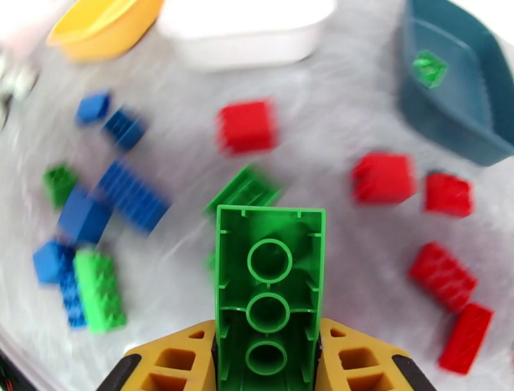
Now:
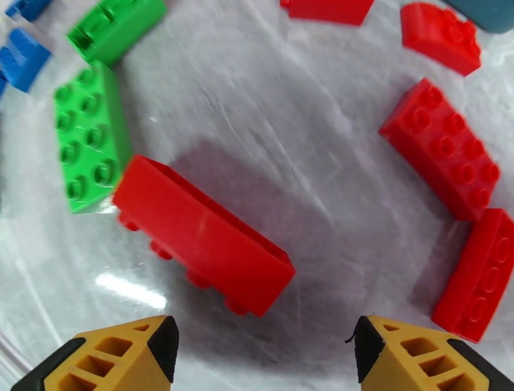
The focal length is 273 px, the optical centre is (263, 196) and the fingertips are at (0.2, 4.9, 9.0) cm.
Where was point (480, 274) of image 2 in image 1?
[463, 339]
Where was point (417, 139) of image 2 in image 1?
[427, 279]
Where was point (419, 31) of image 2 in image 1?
[434, 200]
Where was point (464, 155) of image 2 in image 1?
[453, 280]
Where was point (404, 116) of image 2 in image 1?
[421, 267]
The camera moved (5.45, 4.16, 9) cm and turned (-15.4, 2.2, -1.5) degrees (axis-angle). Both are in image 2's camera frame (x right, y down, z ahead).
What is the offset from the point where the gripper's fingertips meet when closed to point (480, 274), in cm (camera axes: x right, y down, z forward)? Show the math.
Same point in image 1: (463, 339)
Lens distortion: too large to triangulate
Estimated depth ≈ 8.9 cm
Right of the camera ≈ 10.1 cm
Down from the camera ≈ 3.6 cm
Offset = (right, down, depth) - fingertips = (10.1, 3.6, 8.9) - (0.2, 4.9, 9.0) = (9.9, -1.3, -0.1) cm
Would the fingertips close on that exact spot? no
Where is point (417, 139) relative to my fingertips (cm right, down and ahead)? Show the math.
Same point in image 1: (427, 279)
Lens distortion: too large to triangulate
Estimated depth ≈ 9.5 cm
Right of the camera ≈ 6.2 cm
Down from the camera ≈ -2.3 cm
Offset = (right, down, depth) - fingertips = (6.2, -2.3, 9.5) - (0.2, 4.9, 9.0) = (6.0, -7.2, 0.5) cm
Would the fingertips close on that exact spot? no
